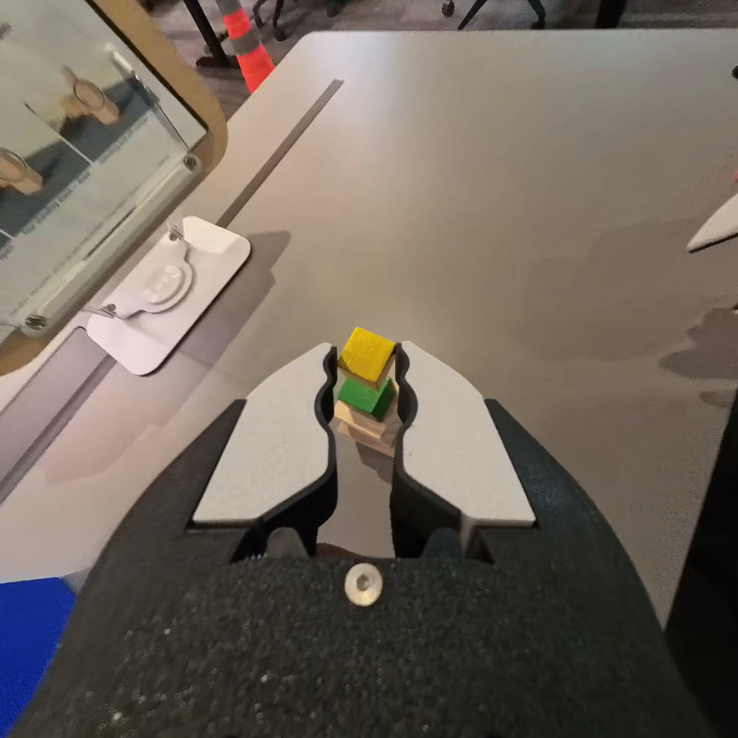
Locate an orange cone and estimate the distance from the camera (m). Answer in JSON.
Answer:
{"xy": [251, 51], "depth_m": 1.333}

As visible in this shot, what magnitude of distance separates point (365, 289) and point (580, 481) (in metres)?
0.269

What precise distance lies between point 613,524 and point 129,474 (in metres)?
0.449

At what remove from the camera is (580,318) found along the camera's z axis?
0.284m

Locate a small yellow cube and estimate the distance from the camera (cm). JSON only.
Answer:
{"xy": [365, 355], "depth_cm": 13.6}

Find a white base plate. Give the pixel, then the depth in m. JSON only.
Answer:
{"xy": [167, 295], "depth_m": 0.407}

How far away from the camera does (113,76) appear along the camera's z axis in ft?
0.857

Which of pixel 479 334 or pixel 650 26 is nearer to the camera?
pixel 479 334

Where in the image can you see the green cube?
(363, 395)

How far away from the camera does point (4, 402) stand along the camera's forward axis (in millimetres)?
422

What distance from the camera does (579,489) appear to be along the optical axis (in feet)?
0.224

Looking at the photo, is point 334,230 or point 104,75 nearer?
point 104,75

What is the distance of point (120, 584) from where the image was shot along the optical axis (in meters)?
0.052

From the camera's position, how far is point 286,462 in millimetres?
74

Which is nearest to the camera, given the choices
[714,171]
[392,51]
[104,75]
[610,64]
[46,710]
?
[46,710]

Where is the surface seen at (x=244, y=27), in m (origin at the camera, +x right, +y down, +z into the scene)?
(-0.513, -1.407, 1.274)

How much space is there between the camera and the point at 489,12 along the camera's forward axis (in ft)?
5.699

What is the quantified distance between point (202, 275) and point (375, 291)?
246 millimetres

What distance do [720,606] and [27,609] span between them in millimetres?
596

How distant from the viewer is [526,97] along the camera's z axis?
1.324 feet

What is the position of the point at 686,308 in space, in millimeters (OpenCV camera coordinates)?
(272, -52, 266)
